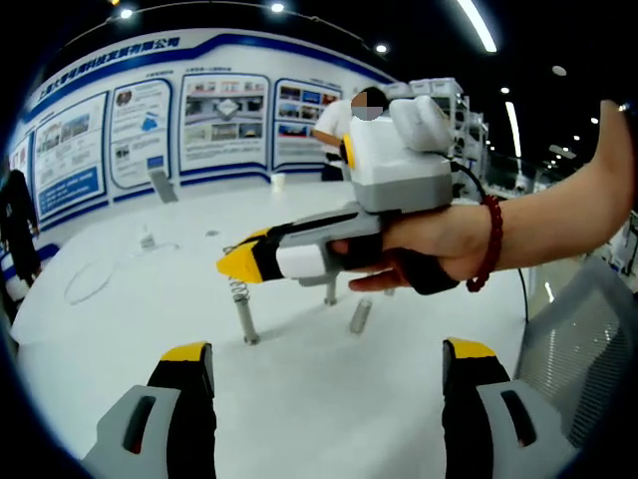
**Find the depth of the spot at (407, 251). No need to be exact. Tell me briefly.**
Seen from the camera, the spot at (407, 251) lies at a depth of 15 centimetres.

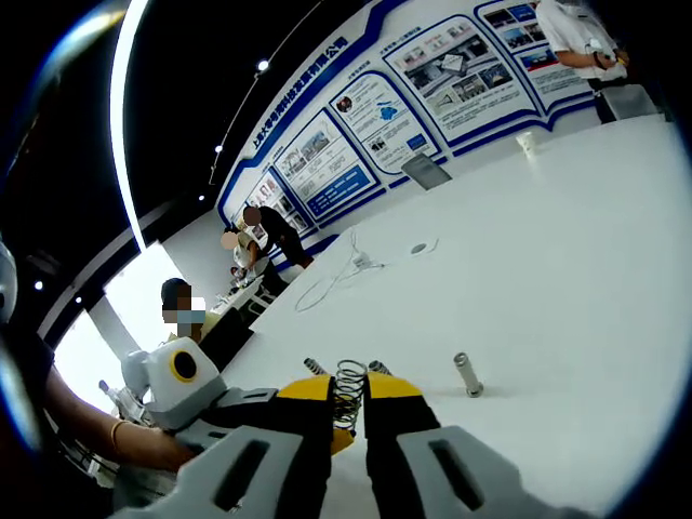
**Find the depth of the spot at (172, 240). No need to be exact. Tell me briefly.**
Seen from the camera, the spot at (172, 240) lies at a depth of 362 centimetres.

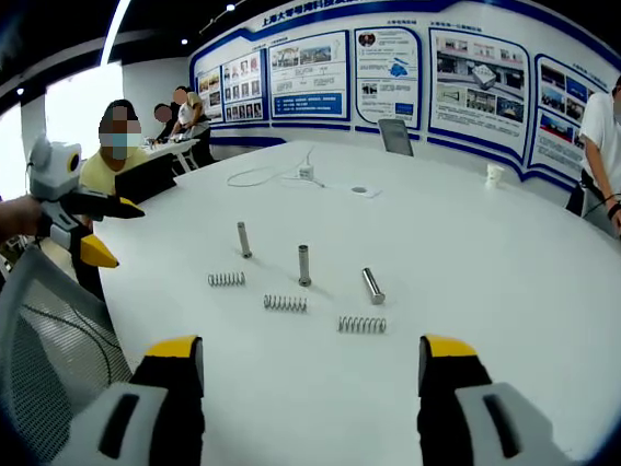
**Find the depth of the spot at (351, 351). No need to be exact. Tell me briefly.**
Seen from the camera, the spot at (351, 351) lies at a depth of 21 centimetres.

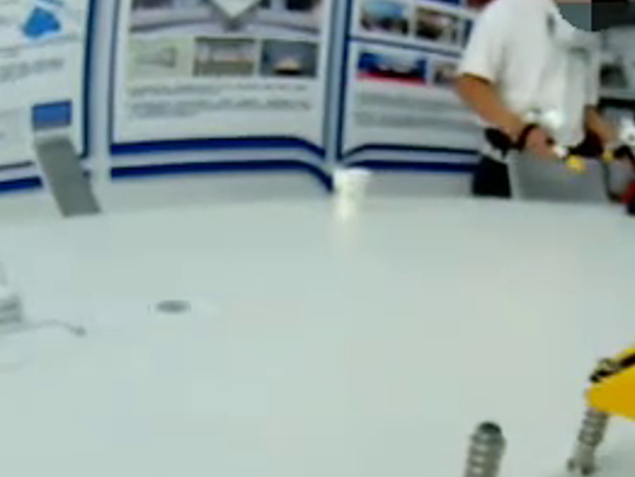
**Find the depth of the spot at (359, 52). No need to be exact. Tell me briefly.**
Seen from the camera, the spot at (359, 52) lies at a depth of 230 centimetres.

